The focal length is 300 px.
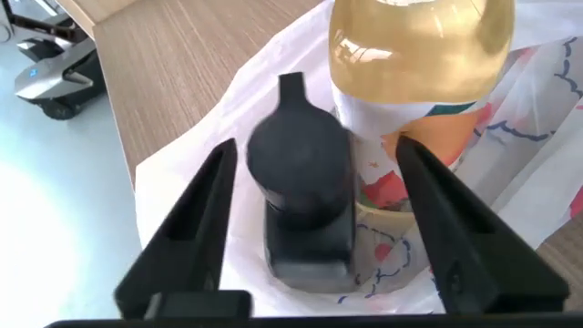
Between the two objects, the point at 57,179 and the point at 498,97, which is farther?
the point at 57,179

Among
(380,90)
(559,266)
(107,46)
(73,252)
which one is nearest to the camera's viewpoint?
(380,90)

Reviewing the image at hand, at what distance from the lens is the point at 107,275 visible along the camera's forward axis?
1015mm

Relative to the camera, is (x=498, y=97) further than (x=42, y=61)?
No

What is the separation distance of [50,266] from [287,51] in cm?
126.1

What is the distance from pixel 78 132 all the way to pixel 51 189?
0.291 metres

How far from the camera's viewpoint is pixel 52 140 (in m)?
1.387

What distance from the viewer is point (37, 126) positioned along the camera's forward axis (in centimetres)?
146.0

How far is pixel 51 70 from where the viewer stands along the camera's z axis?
4.188 feet

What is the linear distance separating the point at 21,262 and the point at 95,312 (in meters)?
0.388

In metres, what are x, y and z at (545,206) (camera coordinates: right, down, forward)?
(0.120, 0.021, 0.139)

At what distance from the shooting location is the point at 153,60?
36.2 cm

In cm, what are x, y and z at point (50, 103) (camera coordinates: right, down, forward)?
(-108.3, -26.9, 133.0)

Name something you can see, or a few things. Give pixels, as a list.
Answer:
- bottle (419, 63)
- box (305, 205)

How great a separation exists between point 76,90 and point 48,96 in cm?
10.5

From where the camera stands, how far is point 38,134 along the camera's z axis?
4.683ft

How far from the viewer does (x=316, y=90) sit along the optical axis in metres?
0.249

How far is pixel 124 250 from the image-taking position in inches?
41.56
